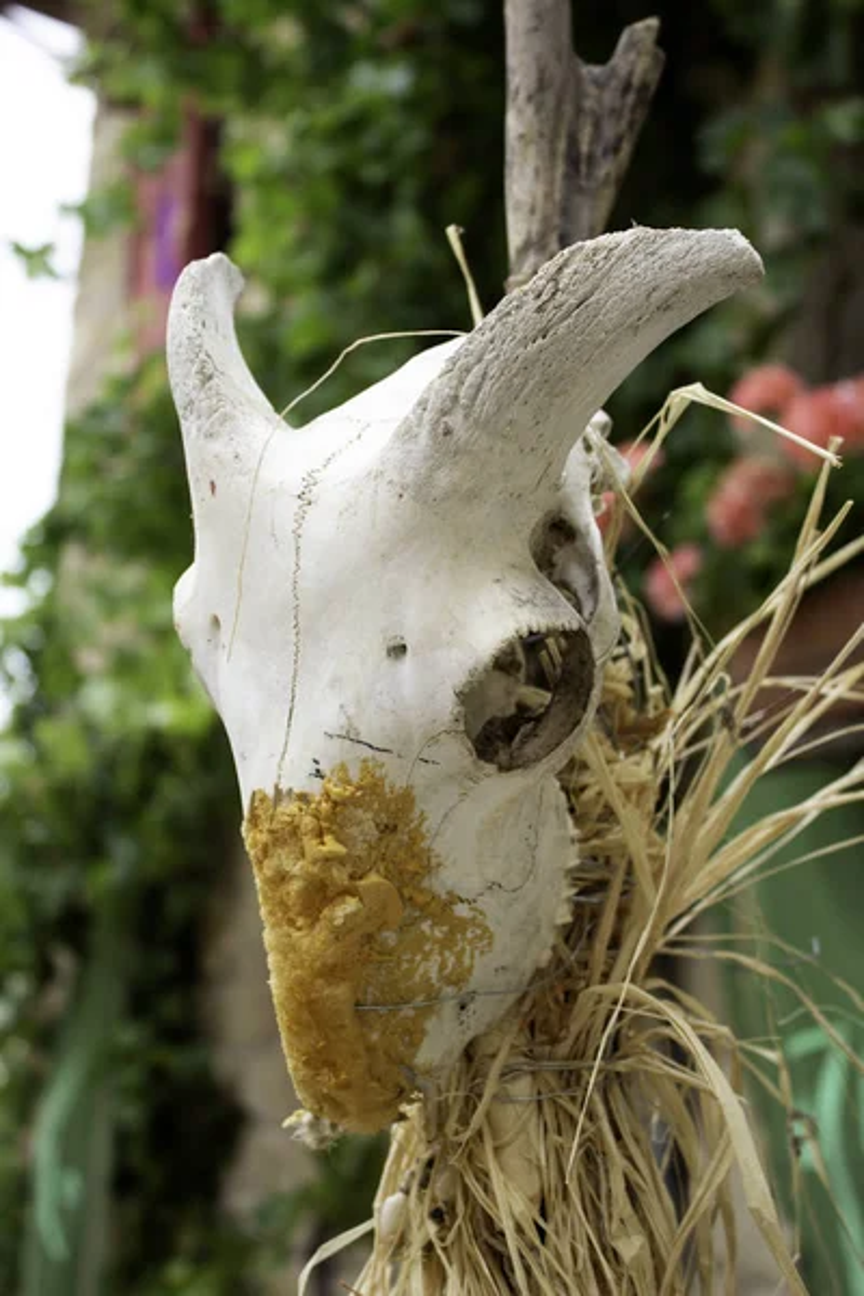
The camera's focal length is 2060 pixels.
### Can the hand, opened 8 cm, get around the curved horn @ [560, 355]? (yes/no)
Yes

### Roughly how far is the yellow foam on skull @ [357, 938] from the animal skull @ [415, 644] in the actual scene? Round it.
8 cm

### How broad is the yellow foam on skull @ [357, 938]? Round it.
6 cm

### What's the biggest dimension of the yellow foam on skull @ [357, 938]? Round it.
9 cm

